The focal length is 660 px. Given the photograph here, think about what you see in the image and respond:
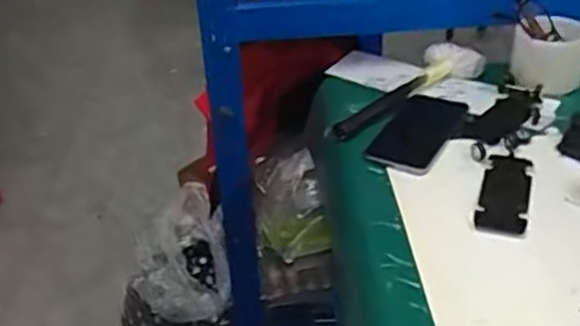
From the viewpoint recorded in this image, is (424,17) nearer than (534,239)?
No

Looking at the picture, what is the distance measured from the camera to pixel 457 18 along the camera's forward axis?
91.3cm

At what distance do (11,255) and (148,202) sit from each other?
0.408 meters

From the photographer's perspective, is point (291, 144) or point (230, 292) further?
point (230, 292)

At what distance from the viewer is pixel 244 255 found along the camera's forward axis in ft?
3.845

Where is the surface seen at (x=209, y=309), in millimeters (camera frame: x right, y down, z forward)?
(-157, 287, 1283)

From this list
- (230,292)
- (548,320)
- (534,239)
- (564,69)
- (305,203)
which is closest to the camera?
(548,320)

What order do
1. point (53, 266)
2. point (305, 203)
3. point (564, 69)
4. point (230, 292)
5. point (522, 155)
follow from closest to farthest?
point (522, 155) < point (564, 69) < point (305, 203) < point (230, 292) < point (53, 266)

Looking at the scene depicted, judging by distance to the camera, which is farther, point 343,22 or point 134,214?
point 134,214

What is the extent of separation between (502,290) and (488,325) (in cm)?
4.2

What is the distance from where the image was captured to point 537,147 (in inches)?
29.16

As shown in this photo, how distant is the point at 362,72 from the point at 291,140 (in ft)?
0.571

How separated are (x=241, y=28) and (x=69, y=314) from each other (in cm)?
120.7

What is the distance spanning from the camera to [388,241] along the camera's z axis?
62.2cm

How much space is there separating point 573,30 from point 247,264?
2.161 ft

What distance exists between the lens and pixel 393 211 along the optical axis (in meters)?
0.667

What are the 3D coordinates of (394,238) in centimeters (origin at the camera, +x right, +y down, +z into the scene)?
(9.8, 7.1, 62.3)

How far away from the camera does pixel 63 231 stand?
182.9 cm

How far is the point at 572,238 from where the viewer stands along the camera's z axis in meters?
0.606

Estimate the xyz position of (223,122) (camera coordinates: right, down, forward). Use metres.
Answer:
(-0.098, -0.059, 0.966)

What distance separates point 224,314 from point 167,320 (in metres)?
0.122

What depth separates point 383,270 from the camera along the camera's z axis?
59.1 cm

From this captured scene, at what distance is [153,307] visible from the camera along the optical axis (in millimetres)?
1322
